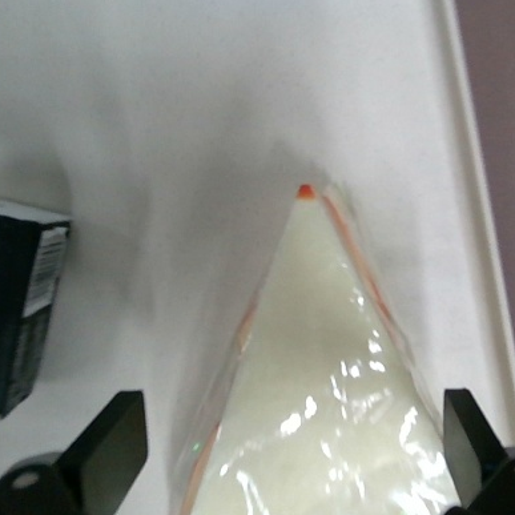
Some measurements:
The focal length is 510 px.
how far should the hand go to the side and up or down to be in front of the tray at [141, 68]

Shift it 3 in to the left and 4 in up.

Robot, how far forward along the tool axis is the tray from your fingertips?

Something like 2 in.

